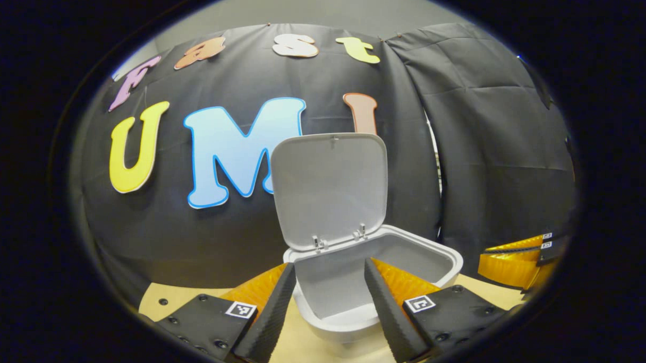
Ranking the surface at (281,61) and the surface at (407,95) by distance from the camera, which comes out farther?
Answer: surface at (407,95)
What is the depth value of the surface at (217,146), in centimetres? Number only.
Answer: 42.5
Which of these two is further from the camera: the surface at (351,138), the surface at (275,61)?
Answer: surface at (275,61)
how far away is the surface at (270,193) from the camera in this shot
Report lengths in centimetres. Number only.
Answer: 49.8
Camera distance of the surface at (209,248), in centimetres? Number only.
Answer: 42.6
